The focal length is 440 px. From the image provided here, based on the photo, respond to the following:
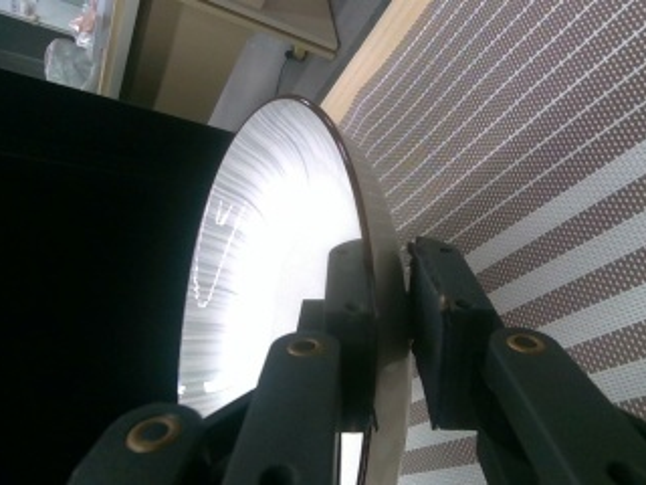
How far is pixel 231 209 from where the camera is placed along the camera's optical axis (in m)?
0.229

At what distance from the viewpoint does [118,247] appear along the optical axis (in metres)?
1.411

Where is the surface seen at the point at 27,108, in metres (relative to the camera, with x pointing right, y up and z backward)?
(-0.810, 0.369, -1.251)

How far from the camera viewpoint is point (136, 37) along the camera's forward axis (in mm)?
1343

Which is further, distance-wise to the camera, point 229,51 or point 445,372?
point 229,51

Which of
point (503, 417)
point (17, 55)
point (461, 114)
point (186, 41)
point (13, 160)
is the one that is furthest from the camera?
point (17, 55)

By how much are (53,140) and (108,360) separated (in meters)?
0.659

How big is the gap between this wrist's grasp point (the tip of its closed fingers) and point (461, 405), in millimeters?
43

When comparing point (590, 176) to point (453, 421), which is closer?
point (453, 421)

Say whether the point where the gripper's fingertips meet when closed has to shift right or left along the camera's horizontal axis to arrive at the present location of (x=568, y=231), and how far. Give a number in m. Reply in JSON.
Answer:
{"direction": "right", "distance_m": 0.083}

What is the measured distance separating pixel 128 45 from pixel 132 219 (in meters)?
0.526

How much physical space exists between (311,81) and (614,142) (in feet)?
5.637

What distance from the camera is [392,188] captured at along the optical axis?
270 millimetres

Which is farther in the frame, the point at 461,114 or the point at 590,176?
the point at 461,114

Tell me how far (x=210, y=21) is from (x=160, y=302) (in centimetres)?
89.1

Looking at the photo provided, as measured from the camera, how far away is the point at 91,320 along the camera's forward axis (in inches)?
52.72

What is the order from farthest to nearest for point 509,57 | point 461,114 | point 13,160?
point 13,160, point 461,114, point 509,57

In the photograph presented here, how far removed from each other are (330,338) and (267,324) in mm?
154

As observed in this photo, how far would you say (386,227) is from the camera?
0.107 metres

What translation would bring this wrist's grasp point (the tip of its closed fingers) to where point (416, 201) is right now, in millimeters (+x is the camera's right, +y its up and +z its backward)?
(38, 30, -138)

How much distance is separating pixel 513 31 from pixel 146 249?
4.630 feet

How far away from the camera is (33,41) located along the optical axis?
4.130m

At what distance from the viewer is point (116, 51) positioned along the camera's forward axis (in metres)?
1.361

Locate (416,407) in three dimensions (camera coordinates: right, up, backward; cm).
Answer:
(5.1, -8.8, -23.3)

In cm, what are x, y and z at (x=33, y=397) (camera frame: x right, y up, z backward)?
(-77.7, -41.6, -122.6)

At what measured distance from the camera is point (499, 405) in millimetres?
66

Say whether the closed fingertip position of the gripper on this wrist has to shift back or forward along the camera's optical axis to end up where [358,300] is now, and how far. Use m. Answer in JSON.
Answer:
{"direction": "back", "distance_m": 0.030}
